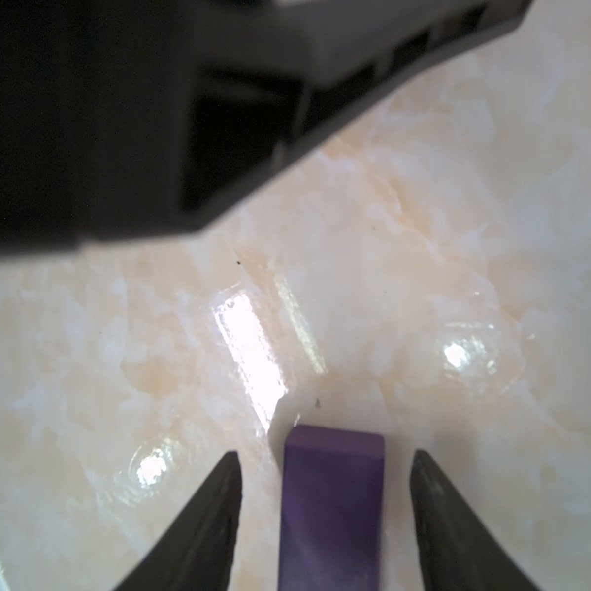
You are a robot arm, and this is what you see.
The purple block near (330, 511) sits 0.009 metres from the gripper's fingertips.
